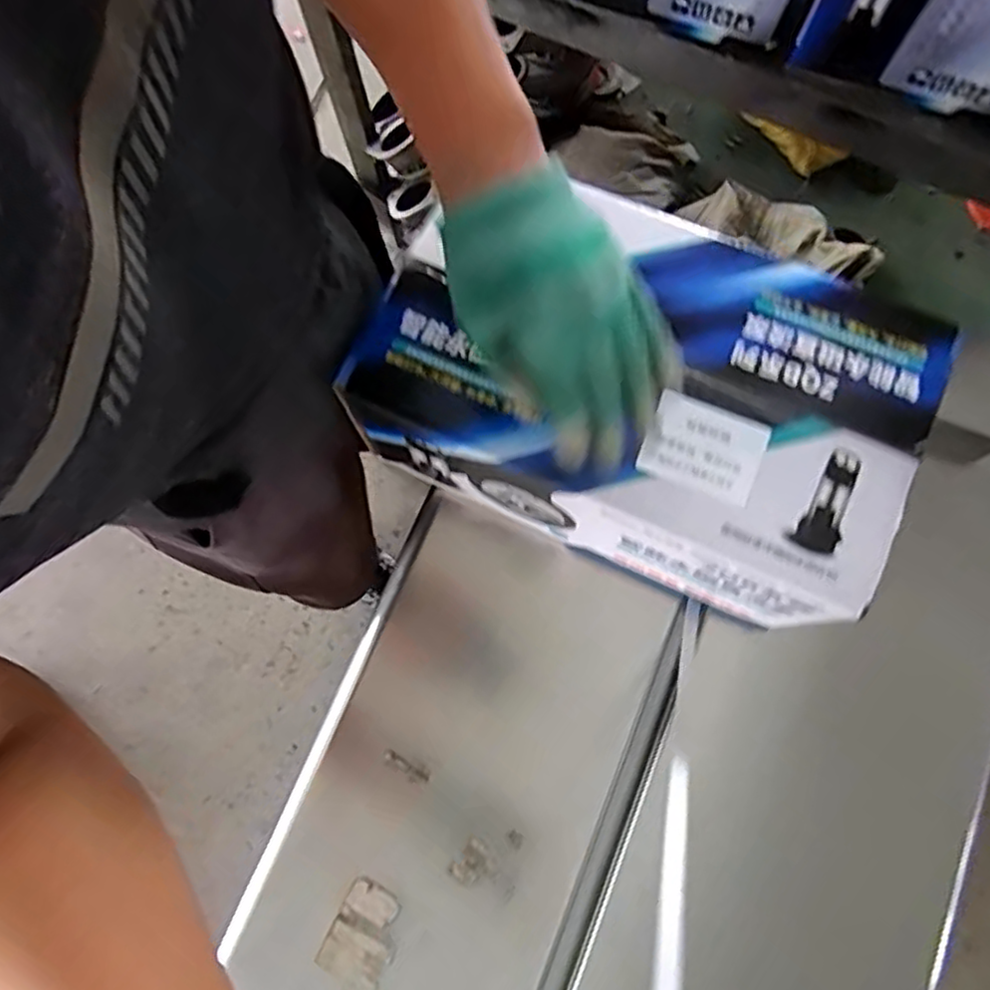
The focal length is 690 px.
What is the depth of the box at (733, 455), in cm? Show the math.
Edge pixels: (388, 285), (908, 499)
Actual size ~ 45.8 cm
Size in pixels = sqrt((908 - 388)**2 + (499 - 285)**2) = 562 px
Distance = focal length * actual size / size in pixels = 690 * 45.8 / 562 = 56.2 cm
